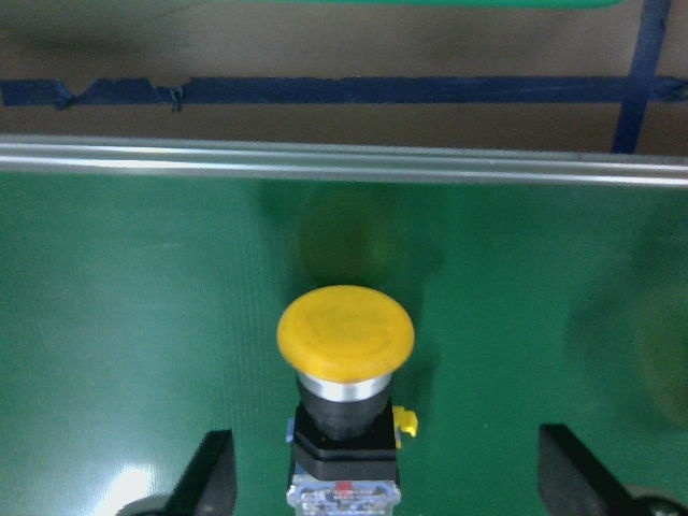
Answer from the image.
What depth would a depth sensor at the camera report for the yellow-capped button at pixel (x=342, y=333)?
144mm.
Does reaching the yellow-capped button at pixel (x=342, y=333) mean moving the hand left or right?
Left.
